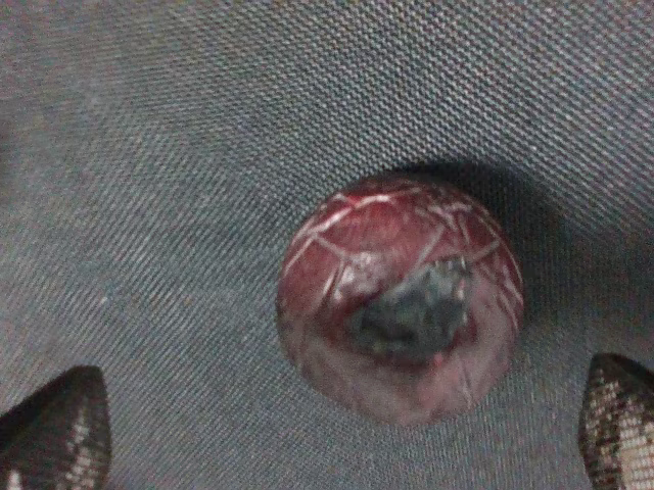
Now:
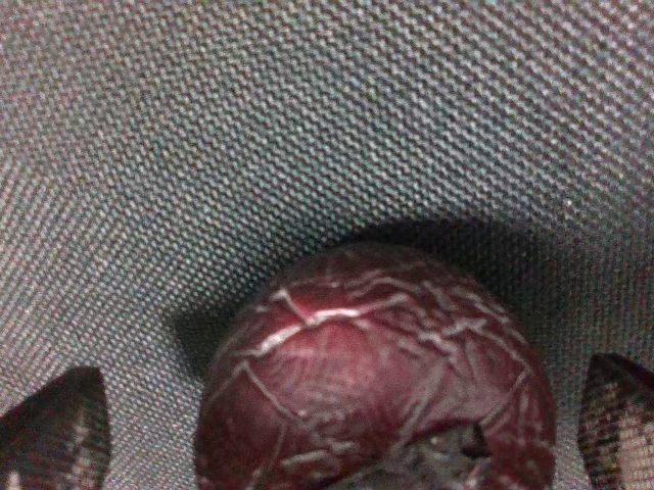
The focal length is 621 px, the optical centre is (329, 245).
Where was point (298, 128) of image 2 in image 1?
[348, 96]
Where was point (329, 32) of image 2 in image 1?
[370, 29]
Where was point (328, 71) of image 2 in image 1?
[369, 56]
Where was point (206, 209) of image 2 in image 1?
[282, 157]
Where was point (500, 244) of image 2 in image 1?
[488, 182]
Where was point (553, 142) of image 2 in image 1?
[520, 104]
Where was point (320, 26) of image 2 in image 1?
[365, 25]
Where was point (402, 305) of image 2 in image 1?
[417, 193]
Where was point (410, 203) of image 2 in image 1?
[424, 151]
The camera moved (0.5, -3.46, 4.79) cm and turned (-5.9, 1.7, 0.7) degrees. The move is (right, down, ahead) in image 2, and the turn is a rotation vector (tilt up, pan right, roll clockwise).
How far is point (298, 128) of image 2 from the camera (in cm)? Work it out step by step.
In image 1: (348, 96)
Lens distortion: small
With the camera's turn undone = (348, 96) rotated by (5.9, -1.7, -0.7) degrees = (328, 26)
Shift in y = 26 - 128 = -102 px
Pixels from centre = 26 - 245 = -219 px
Depth = (focal length * move down - pixels from centre * move ahead) / shift = (621 * (-3.46) - (-219) * 4.79) / (-102) = (-2148.66 - (-1049.01)) / (-102) = -1099.65 / (-102) = 10.8 cm
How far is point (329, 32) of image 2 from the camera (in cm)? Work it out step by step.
In image 1: (370, 29)
Lens distortion: small
With the camera's turn undone = (370, 29) rotated by (5.9, -1.7, -0.7) degrees = (350, -46)
Shift in y = -46 - 32 = -78 px
Pixels from centre = -46 - 245 = -291 px
Depth = (focal length * move down - pixels from centre * move ahead) / shift = (621 * (-3.46) - (-291) * 4.79) / (-78) = (-2148.66 - (-1393.89)) / (-78) = -754.77 / (-78) = 9.7 cm
